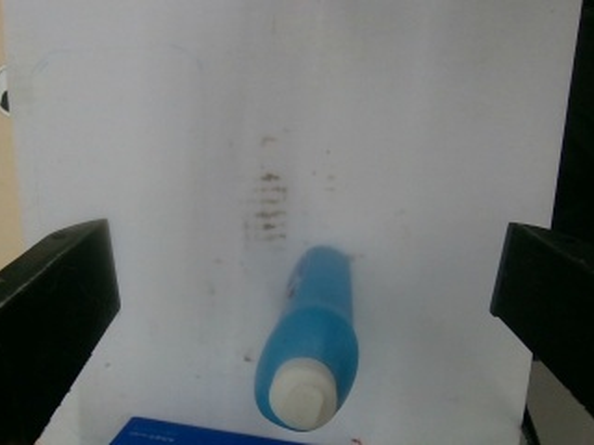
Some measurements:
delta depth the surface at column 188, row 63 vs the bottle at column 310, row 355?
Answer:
Estimated 15.0 cm.
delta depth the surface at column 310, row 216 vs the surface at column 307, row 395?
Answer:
Estimated 18.0 cm.
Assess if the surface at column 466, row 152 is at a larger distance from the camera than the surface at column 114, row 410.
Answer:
No.
